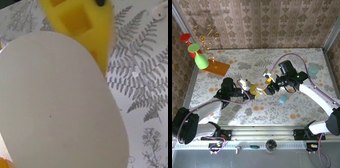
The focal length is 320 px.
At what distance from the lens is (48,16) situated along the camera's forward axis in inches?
4.75

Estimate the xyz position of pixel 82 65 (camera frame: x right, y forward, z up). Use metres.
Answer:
(0.000, 0.103, 0.006)

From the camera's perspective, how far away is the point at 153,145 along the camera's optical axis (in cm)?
30.1

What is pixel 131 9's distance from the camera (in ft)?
1.17

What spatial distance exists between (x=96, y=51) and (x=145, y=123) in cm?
20.3

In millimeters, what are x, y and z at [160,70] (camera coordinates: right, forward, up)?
(80, 323, 14)

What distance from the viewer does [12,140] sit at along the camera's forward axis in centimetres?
9.6

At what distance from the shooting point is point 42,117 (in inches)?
3.86

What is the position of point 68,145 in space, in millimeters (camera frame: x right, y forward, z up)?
(-5, 99, -19)

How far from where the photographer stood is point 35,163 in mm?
98

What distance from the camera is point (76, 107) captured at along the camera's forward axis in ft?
0.33

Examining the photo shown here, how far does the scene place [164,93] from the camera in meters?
0.31

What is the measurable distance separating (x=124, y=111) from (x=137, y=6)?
0.12 meters

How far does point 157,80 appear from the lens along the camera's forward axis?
12.61 inches

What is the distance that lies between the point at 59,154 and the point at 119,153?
19mm

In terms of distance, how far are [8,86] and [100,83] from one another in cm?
2.9

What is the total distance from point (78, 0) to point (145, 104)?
0.701 feet

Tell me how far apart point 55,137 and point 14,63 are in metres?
0.03
